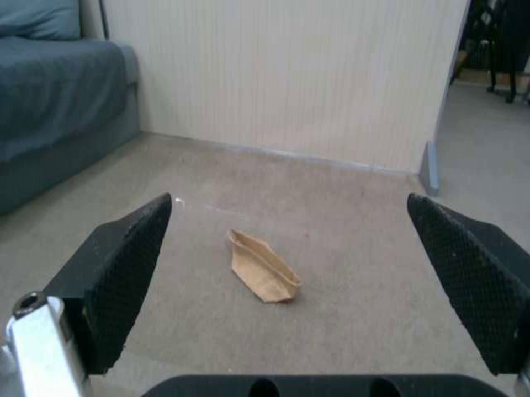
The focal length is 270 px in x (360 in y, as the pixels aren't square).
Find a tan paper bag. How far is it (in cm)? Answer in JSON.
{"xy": [258, 266], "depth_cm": 59.3}
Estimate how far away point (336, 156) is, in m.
1.099
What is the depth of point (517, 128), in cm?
168.4
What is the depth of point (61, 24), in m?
0.961
